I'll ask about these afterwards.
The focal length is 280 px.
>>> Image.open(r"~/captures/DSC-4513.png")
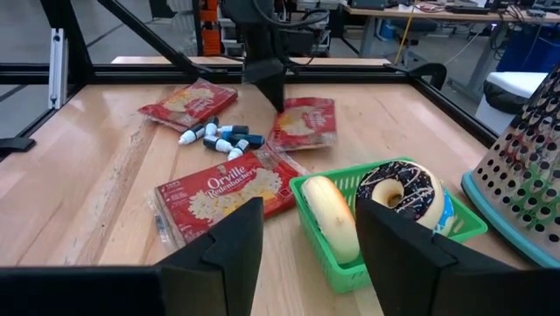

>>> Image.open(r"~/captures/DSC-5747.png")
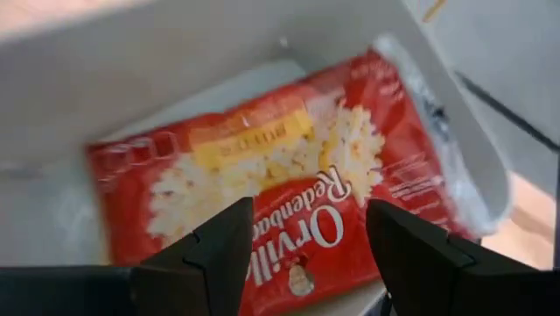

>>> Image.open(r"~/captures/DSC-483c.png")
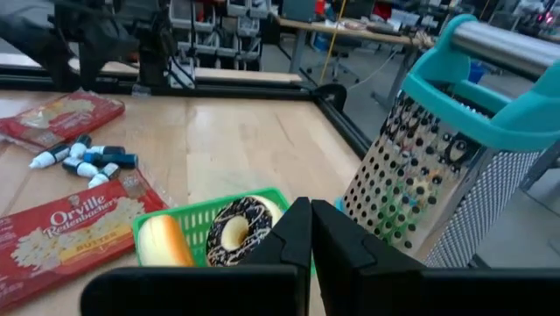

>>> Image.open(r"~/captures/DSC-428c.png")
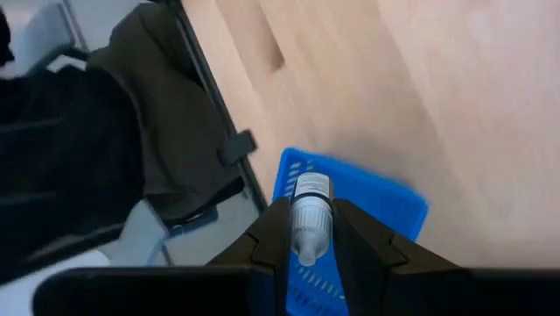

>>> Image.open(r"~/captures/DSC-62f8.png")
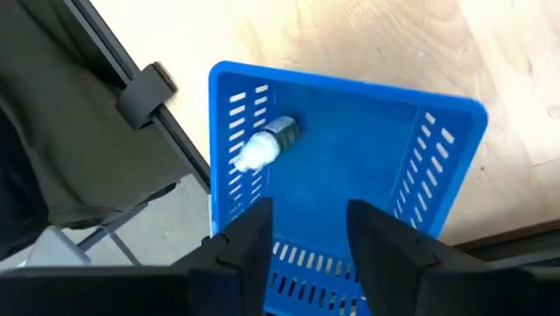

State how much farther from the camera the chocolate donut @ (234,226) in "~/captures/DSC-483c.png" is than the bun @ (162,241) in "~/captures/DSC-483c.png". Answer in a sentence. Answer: The distance from the camera to the chocolate donut @ (234,226) in "~/captures/DSC-483c.png" exceeds that to the bun @ (162,241) in "~/captures/DSC-483c.png" by 4.1 centimeters.
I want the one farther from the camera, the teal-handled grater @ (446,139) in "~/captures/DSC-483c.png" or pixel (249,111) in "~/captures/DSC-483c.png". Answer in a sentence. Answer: Of the teal-handled grater @ (446,139) in "~/captures/DSC-483c.png" and pixel (249,111) in "~/captures/DSC-483c.png", the one sitting further away is pixel (249,111) in "~/captures/DSC-483c.png".
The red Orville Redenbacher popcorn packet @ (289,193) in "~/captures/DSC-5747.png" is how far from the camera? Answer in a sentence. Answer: The camera sees the red Orville Redenbacher popcorn packet @ (289,193) in "~/captures/DSC-5747.png" at a depth of 12.7 centimeters.
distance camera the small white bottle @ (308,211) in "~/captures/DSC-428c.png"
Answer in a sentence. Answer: The depth of the small white bottle @ (308,211) in "~/captures/DSC-428c.png" is 9.9 centimeters.
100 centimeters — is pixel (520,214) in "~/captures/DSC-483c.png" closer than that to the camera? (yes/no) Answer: no
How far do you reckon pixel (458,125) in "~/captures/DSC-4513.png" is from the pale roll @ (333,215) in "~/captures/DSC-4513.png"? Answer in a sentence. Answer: The segment joining pixel (458,125) in "~/captures/DSC-4513.png" and the pale roll @ (333,215) in "~/captures/DSC-4513.png" has a length of 41.6 centimeters.
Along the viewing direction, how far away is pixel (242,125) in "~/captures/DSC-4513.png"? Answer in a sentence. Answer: The camera is separated from pixel (242,125) in "~/captures/DSC-4513.png" by 47.9 centimeters.
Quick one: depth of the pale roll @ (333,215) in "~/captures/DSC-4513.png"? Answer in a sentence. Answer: In camera coordinates, the pale roll @ (333,215) in "~/captures/DSC-4513.png" has a depth of 22.8 centimeters.
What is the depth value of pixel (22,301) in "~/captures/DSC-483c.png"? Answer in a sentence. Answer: From the lens, pixel (22,301) in "~/captures/DSC-483c.png" is about 23.3 centimeters away.
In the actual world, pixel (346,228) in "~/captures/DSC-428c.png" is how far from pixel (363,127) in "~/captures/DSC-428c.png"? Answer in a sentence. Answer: Pixel (346,228) in "~/captures/DSC-428c.png" and pixel (363,127) in "~/captures/DSC-428c.png" are 18.6 centimeters apart.
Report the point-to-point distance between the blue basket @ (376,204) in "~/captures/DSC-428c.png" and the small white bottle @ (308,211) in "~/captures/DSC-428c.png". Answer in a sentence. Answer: In the real scene, the blue basket @ (376,204) in "~/captures/DSC-428c.png" and the small white bottle @ (308,211) in "~/captures/DSC-428c.png" are separated by 13.2 centimeters, point to point.
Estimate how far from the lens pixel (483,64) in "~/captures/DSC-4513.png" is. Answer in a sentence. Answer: Pixel (483,64) in "~/captures/DSC-4513.png" sits 255.6 centimeters from the camera.
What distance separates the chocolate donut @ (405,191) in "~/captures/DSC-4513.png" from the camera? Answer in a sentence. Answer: The chocolate donut @ (405,191) in "~/captures/DSC-4513.png" appears at a camera distance of 25.2 centimeters.
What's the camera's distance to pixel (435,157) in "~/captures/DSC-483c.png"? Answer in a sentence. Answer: Looking through the camera, pixel (435,157) in "~/captures/DSC-483c.png" is about 23.5 centimeters away.
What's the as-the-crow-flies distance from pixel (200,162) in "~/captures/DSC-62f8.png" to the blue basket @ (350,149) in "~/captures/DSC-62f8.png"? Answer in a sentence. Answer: Going straight from pixel (200,162) in "~/captures/DSC-62f8.png" to the blue basket @ (350,149) in "~/captures/DSC-62f8.png" covers 12.3 centimeters.
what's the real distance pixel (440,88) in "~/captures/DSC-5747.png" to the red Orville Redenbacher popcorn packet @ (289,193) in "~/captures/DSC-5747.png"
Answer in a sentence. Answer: A string stretched from pixel (440,88) in "~/captures/DSC-5747.png" to the red Orville Redenbacher popcorn packet @ (289,193) in "~/captures/DSC-5747.png" would measure 8.8 centimeters.
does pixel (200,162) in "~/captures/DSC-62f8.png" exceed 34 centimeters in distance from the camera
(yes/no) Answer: no
